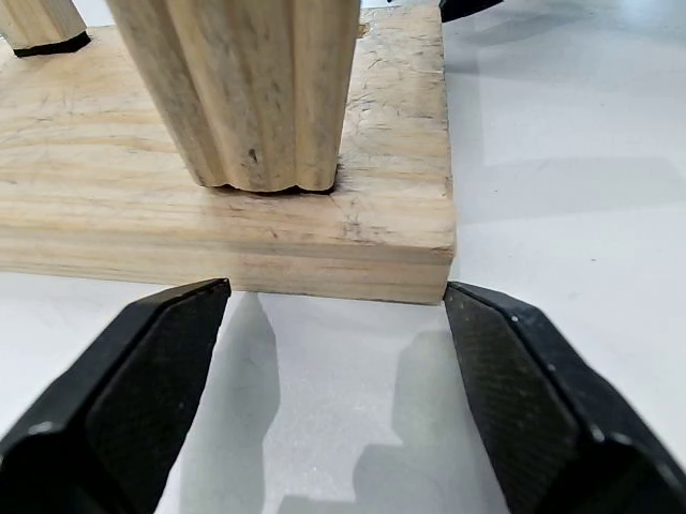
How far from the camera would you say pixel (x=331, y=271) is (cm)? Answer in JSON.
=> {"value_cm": 9.2}
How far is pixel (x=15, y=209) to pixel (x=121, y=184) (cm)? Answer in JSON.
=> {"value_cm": 3.8}
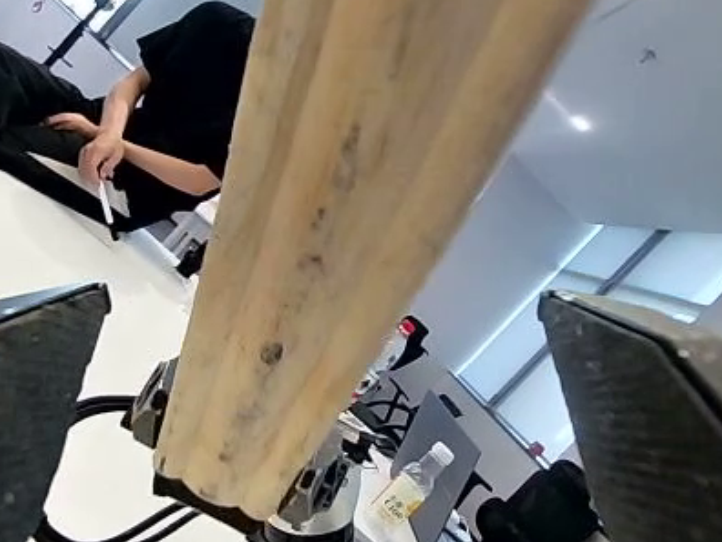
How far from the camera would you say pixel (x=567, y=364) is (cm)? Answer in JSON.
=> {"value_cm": 9.1}
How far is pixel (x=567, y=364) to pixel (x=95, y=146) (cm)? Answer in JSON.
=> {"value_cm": 113.9}
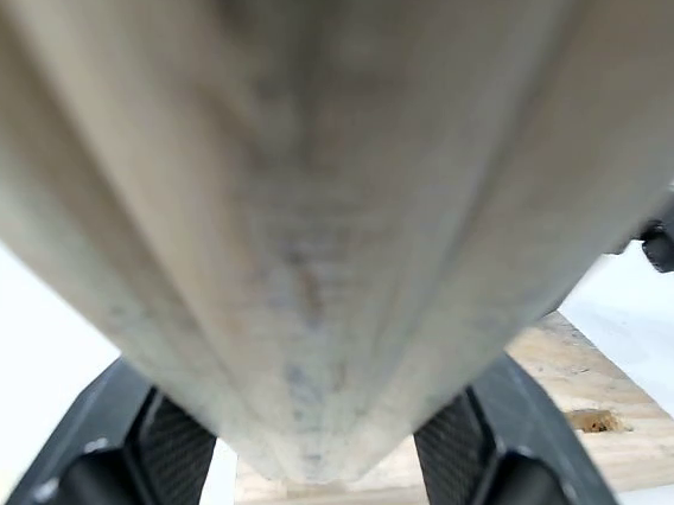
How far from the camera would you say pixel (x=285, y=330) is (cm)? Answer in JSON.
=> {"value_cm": 4.6}
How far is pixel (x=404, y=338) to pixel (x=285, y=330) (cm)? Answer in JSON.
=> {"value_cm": 1.6}
